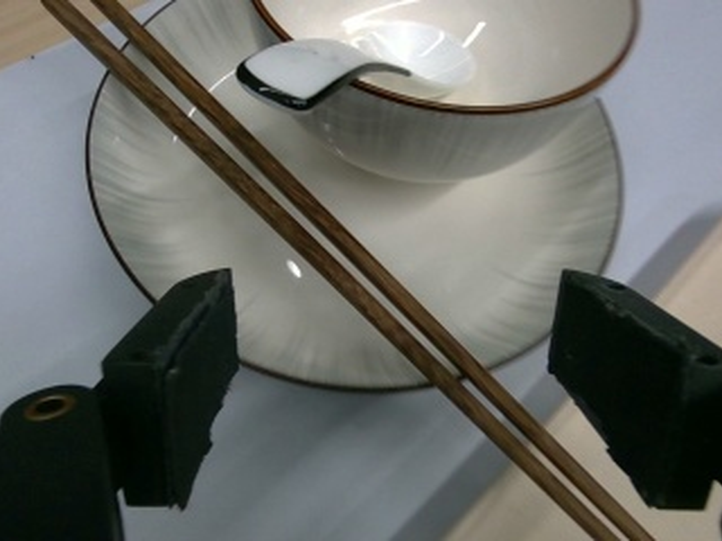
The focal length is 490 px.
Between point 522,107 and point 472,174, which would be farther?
point 472,174

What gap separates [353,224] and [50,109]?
132 millimetres

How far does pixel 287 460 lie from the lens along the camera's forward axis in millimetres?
154

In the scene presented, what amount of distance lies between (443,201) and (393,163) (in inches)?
2.03

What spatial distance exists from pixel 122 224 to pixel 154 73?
65 millimetres

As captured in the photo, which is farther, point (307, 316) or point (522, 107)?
point (307, 316)

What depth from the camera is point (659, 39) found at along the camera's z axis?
250mm

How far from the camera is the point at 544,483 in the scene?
15.1cm

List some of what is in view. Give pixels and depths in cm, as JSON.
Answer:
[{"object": "white spoon", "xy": [314, 73], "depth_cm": 9.8}, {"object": "chopsticks", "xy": [326, 255], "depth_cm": 17.1}]

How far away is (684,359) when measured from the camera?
0.067 m

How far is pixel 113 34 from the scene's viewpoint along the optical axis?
21.3cm

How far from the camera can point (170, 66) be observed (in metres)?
0.176

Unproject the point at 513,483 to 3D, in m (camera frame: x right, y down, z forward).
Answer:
(0.048, 0.067, 0.155)

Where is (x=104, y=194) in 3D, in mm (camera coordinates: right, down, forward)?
(-79, -23, 149)

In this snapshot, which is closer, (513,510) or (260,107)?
(513,510)

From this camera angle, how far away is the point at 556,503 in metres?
0.152

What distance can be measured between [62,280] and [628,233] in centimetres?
21.7

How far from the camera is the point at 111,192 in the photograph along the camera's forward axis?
0.152 m
